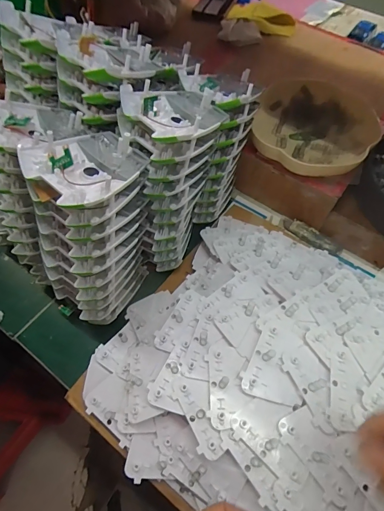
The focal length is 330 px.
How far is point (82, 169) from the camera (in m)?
0.316
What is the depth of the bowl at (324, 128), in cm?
54.2
